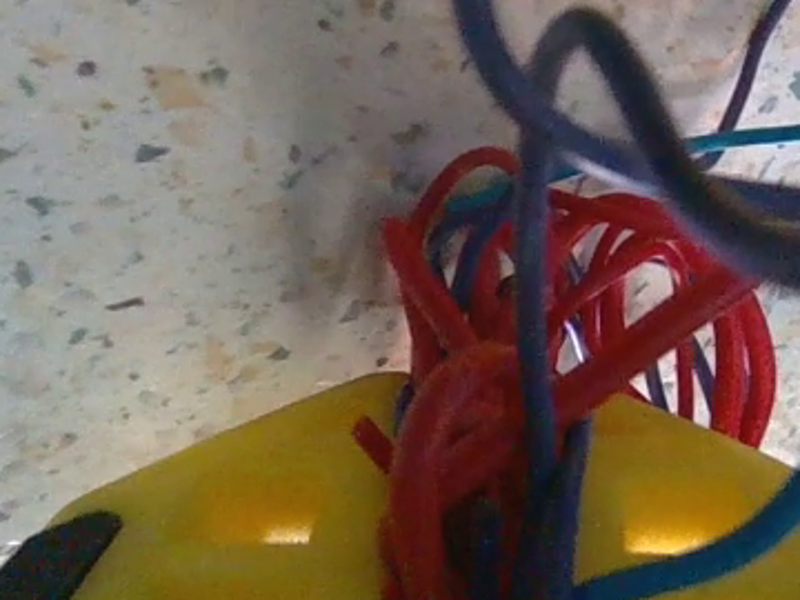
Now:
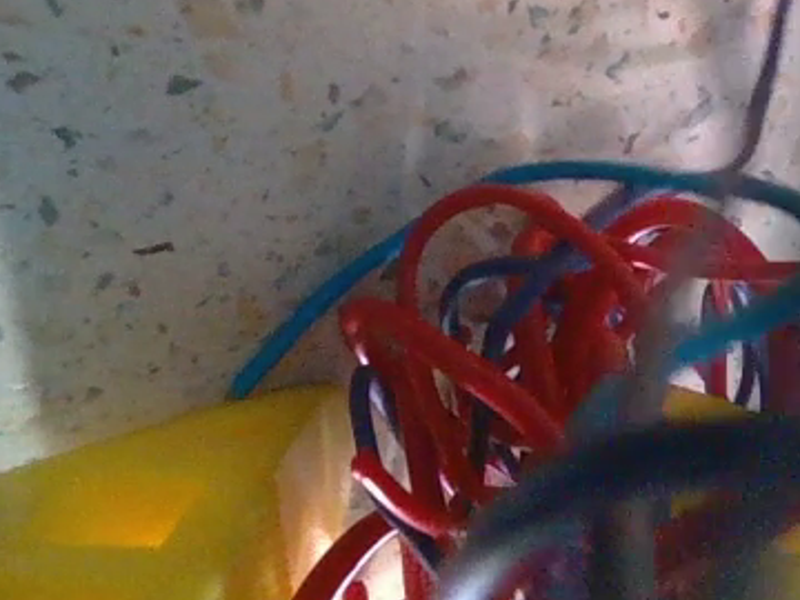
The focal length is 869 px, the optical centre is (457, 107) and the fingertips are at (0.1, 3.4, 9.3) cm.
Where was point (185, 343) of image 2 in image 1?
[156, 388]
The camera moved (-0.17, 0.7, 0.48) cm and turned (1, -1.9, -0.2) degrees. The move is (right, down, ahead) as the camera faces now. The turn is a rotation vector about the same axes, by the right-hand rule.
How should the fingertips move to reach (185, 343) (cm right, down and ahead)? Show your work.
Match in image 1: (156, 388)
Lens distortion: small
Without the rotation = (156, 388) rotated by (-1, 1.9, 0.2) degrees = (185, 401)
Shift in y = 401 - 343 = 58 px
Pixels from centre = 401 - 107 = 294 px
Depth = (focal length * move down - pixels from centre * move ahead) / shift = (869 * 0.7 - 294 * 0.48) / 58 = (608.3 - 141.12) / 58 = 467.18 / 58 = 8.1 cm
Right of the camera = (x - centre x) * depth / focal length = (185 - 457) * 8.1 / 869 = -2.5 cm
Down from the camera = (y - centre y) * depth / focal length = (343 - 107) * 8.1 / 869 = 2.2 cm
Offset = (right, down, depth) - fingertips = (-2.5, 2.2, 8.1) - (0.1, 3.4, 9.3) = (-2.6, -1.2, -1.2) cm
Would the fingertips close on that exact spot? maybe
